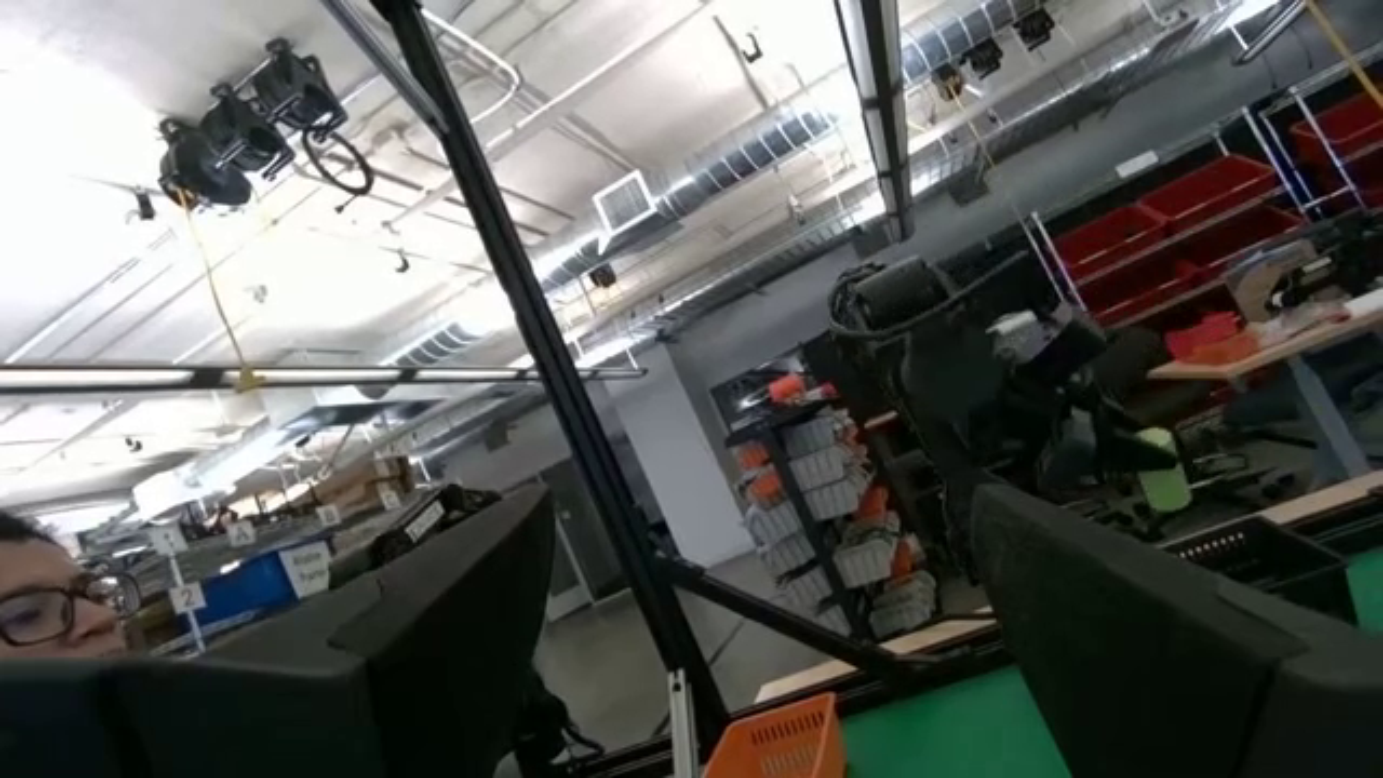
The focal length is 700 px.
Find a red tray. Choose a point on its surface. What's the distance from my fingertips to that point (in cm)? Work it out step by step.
Where the fingertips would meet: at (761, 512), depth ≈ 10.9 cm
Red tray: at (1237, 180), depth ≈ 352.2 cm
Ahead = object depth - fingertip depth = 352.2 - 10.9 = 341.3 cm
Right of the fingertips ≈ 275.0 cm
Down from the fingertips ≈ -109.7 cm
Straight-line distance = √(ahead² + right² + down²) = √(341.3² + 275.0² + (-109.7)²) = 451.8 cm
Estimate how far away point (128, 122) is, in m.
2.174
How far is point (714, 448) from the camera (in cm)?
446.8
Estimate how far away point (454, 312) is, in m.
4.126
